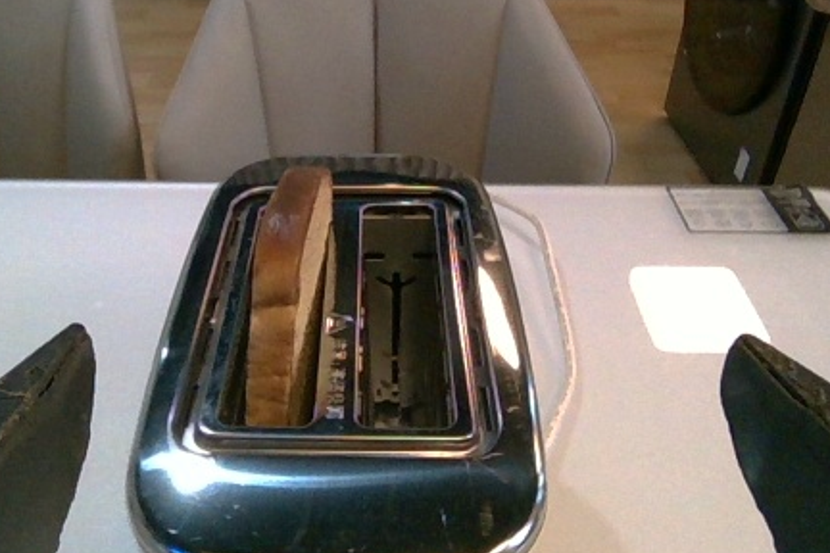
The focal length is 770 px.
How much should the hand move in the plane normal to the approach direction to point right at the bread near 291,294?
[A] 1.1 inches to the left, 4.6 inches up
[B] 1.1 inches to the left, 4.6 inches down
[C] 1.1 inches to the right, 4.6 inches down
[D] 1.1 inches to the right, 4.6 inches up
B
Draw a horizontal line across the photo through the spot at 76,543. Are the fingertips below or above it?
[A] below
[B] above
B
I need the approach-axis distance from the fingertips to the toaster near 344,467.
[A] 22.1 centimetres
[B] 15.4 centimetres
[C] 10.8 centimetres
C
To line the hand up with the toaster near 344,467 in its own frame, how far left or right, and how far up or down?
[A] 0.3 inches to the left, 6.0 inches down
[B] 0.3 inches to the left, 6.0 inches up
A
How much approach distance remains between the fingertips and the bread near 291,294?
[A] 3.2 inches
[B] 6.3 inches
B
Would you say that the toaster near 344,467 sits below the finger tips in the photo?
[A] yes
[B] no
A
